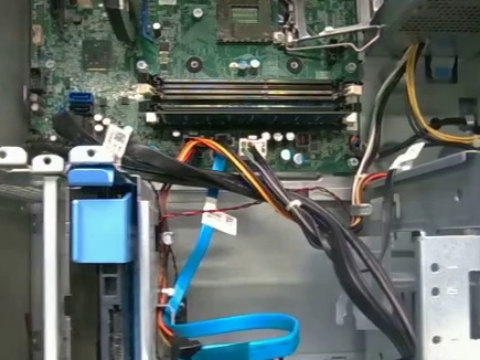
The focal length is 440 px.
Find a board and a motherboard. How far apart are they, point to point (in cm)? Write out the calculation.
Board: at (78, 54), depth ≈ 31.9 cm
Motherboard: at (164, 46), depth ≈ 32.1 cm
Offset across the image ≈ 6.3 cm
Depth offset = 32.1 - 31.9 = 0.2 cm
Distance = √(offset across the image² + depth offset²) = √(6.3² + 0.2²) = 6.3 cm
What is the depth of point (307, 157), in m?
0.326
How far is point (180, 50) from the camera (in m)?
0.323
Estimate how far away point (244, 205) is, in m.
0.281
